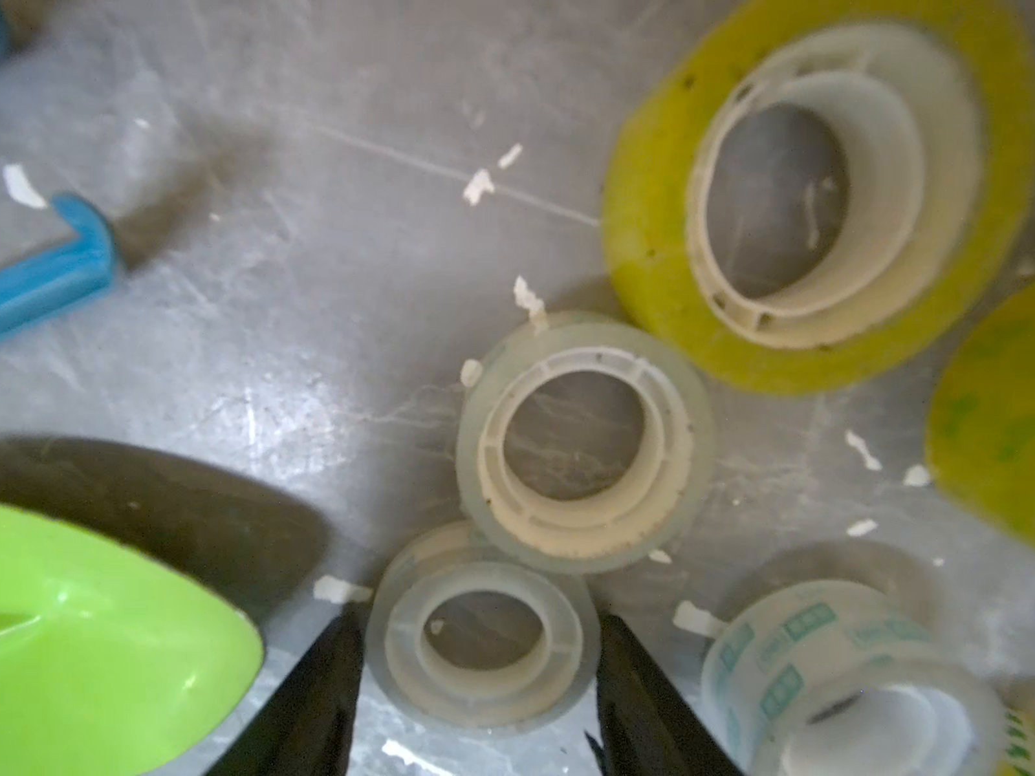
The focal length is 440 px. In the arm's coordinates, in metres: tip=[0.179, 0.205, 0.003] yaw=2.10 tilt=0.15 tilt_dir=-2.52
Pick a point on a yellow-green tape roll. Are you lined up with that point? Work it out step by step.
Yellow-green tape roll: pixel (975, 30)
Going straight down, the gripper lands at: (472, 640)
Gap right in the picture ≈ 0.058 m
Gap up in the picture ≈ 0.099 m
Picture right, in the arm's axes = (cos(yaw), sin(yaw)) = (cos(2.10), sin(2.10)) = (-0.505, 0.863)
Picture up, in the arm's axes = (-sin(yaw), cos(yaw)) = (-0.863, -0.505)
Move = gap right × picture right + gap up × picture up = 0.058 × (-0.505, 0.863) + 0.099 × (-0.863, -0.505) = (-0.115, 0.000) m
New position = tip + move = (0.179, 0.205) + (-0.115, 0.000) = (0.064, 0.205) m
Distance to move = √((-0.115)² + 0.000²) = 0.115 m
Lined up (within 0.02 m)? 0.115 ≥ 0.02, so no
